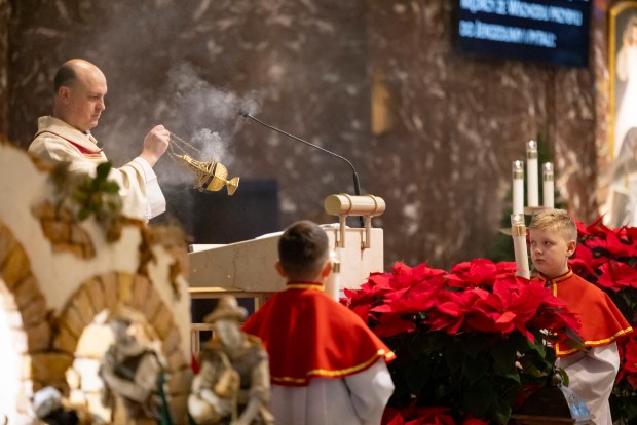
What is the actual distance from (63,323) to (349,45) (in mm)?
9155

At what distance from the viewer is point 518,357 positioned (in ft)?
22.0

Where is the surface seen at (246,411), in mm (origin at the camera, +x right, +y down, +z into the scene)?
(-160, 439, 4369)

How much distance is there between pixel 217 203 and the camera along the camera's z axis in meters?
12.1

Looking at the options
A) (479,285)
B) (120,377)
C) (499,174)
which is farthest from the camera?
(499,174)

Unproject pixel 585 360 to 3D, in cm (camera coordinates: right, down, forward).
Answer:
(103, 58, 767)

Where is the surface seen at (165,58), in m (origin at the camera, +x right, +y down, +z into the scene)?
(-0.92, -0.93, 11.95)

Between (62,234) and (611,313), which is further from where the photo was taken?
(611,313)

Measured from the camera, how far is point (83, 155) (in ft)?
24.2

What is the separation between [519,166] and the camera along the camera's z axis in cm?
870

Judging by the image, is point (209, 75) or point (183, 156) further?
point (209, 75)

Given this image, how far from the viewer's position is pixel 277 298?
17.8ft

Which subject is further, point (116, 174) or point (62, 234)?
point (116, 174)

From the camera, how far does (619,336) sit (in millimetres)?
7588

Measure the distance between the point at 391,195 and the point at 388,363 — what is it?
6.97 meters

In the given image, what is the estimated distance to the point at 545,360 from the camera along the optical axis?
667 centimetres

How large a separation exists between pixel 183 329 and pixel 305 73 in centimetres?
845

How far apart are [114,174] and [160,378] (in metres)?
3.04

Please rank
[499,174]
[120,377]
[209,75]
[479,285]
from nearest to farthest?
[120,377]
[479,285]
[209,75]
[499,174]

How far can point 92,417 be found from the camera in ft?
14.8

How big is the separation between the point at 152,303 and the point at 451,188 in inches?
395

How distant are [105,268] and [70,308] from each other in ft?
0.62

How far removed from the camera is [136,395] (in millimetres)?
4398
